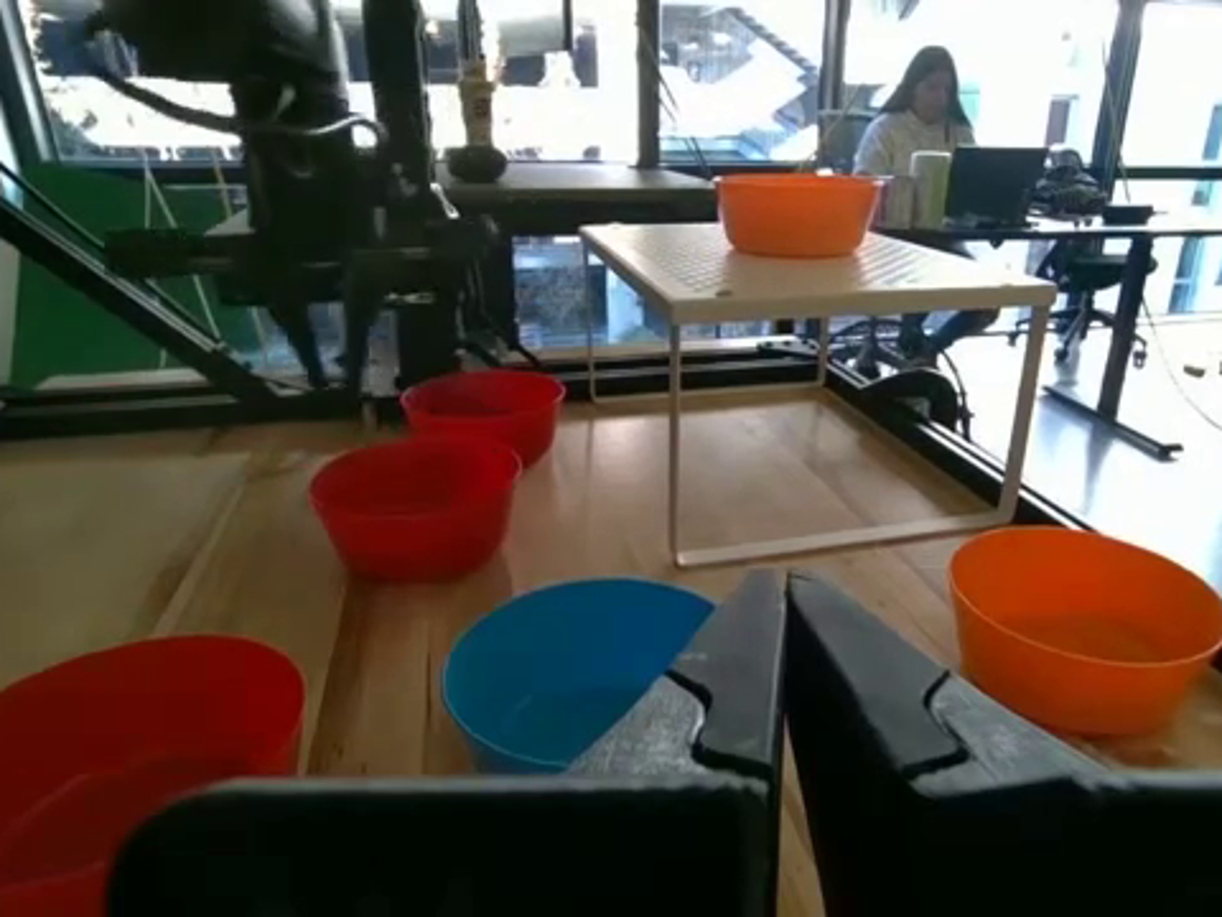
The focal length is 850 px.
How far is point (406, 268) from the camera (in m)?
0.452
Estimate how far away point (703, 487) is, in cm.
58.9
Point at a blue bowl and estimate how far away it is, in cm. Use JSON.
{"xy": [561, 658], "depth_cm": 37.3}
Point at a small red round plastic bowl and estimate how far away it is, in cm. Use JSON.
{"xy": [19, 793], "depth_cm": 29.9}
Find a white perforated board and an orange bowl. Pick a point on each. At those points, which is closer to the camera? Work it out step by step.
White perforated board: pixel (714, 284), depth ≈ 46.0 cm
Orange bowl: pixel (793, 215), depth ≈ 53.8 cm
Depths: 46.0 < 53.8
Answer: white perforated board
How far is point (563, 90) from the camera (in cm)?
297.2
